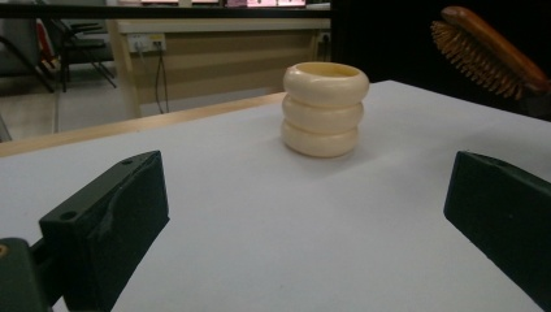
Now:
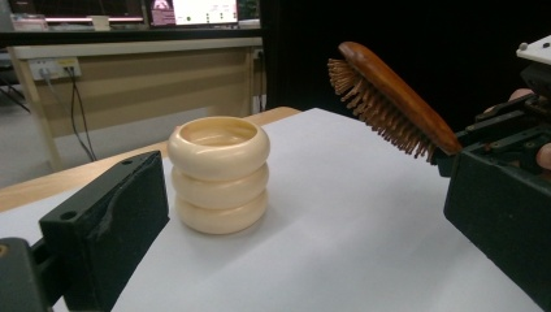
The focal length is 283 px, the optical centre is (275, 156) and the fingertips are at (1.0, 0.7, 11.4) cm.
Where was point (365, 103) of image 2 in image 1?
[463, 49]
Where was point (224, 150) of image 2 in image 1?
[333, 80]
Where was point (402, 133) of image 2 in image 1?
[494, 71]
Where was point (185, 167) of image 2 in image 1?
[299, 93]
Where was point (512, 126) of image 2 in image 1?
out of view
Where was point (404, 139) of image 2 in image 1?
[496, 77]
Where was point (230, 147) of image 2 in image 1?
[338, 79]
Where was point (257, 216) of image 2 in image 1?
[349, 147]
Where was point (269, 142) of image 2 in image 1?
[368, 84]
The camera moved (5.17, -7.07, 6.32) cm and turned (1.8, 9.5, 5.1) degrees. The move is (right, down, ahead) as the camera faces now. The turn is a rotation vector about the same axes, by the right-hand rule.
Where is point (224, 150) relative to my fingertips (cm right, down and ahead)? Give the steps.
Match in image 1: (333, 80)
Lens distortion: small
Without the rotation = (333, 80) rotated by (-1.8, -9.5, -5.1) degrees = (279, 88)
Shift in y = 88 - 150 = -62 px
Pixels from centre = 88 - 156 = -68 px
Depth = (focal length · move down - pixels from centre · move ahead) / shift = (283 · (-7.07) - (-68) · 6.32) / (-62) = (-2000.81 - (-429.76)) / (-62) = -1571.05 / (-62) = 25.3 cm
Right of the camera = (x - centre x) · depth / focal length = (224 - 275) · 25.3 / 283 = -4.6 cm
Down from the camera = (y - centre y) · depth / focal length = (150 - 156) · 25.3 / 283 = -0.5 cm
From the fingertips = (right, down, depth) - fingertips = (-4.6, -0.5, 25.3) - (1.0, 0.7, 11.4) = (-5.6, -1.2, 13.9) cm
Between the fingers? no
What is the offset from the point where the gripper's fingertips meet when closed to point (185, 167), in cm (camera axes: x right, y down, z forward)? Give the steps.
Match in image 1: (299, 93)
Lens distortion: small
Without the rotation = (299, 93) rotated by (-1.8, -9.5, -5.1) degrees = (247, 102)
Shift in y = 102 - 167 = -65 px
Pixels from centre = 102 - 156 = -54 px
Depth = (focal length · move down - pixels from centre · move ahead) / shift = (283 · (-7.07) - (-54) · 6.32) / (-65) = (-2000.81 - (-341.28)) / (-65) = -1659.53 / (-65) = 25.5 cm
Right of the camera = (x - centre x) · depth / focal length = (185 - 275) · 25.5 / 283 = -8.1 cm
Down from the camera = (y - centre y) · depth / focal length = (167 - 156) · 25.5 / 283 = 1.0 cm
From the fingertips = (right, down, depth) - fingertips = (-8.1, 1.0, 25.5) - (1.0, 0.7, 11.4) = (-9.1, 0.3, 14.1) cm
Between the fingers? no
